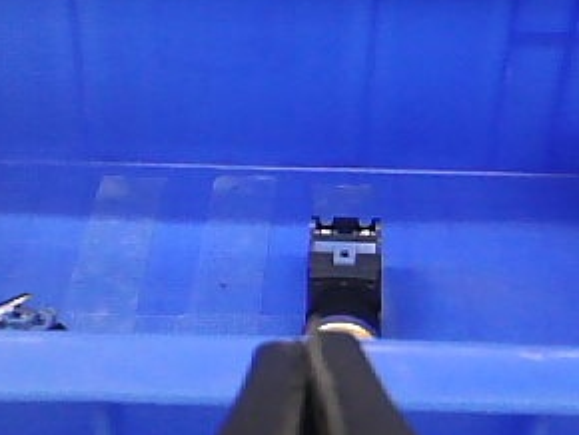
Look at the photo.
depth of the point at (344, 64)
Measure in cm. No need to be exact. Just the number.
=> 43
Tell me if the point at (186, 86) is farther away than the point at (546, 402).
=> yep
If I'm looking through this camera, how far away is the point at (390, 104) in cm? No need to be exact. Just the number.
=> 44
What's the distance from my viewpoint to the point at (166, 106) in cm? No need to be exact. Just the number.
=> 45
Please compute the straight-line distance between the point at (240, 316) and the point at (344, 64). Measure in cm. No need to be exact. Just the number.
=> 13
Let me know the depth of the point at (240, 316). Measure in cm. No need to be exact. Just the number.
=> 38
